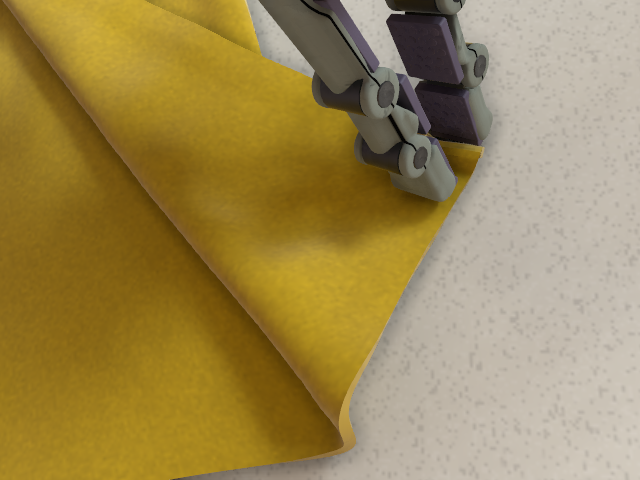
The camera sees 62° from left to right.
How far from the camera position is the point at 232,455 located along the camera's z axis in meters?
0.201

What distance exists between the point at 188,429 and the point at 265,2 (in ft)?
0.515

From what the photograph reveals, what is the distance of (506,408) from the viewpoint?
0.195 m

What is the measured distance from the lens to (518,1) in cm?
23.5

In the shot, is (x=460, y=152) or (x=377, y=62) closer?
(x=377, y=62)

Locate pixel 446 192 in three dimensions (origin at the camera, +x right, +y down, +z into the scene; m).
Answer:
(0.048, -0.018, 0.201)

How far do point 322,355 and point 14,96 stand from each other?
203mm

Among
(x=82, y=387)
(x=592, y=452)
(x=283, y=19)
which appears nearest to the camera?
(x=283, y=19)

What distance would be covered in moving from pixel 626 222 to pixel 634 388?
62 mm

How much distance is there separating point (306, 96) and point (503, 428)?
0.496 ft

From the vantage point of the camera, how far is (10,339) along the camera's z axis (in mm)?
229

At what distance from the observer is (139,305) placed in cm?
22.4

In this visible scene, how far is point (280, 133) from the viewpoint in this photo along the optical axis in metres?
0.222

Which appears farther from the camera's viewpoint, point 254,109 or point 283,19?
point 254,109

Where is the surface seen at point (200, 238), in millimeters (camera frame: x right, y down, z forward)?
(-45, -1, 203)

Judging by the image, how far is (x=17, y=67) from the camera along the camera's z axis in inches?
10.41

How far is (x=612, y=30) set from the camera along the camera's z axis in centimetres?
22.5

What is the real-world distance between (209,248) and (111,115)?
0.251 feet

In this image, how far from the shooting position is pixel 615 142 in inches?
8.38

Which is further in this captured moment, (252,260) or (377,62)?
(252,260)

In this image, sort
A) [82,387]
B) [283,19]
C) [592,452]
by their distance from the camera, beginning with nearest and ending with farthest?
[283,19]
[592,452]
[82,387]

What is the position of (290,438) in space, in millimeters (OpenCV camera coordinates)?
(-11, 74, 199)

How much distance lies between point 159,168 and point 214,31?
74mm
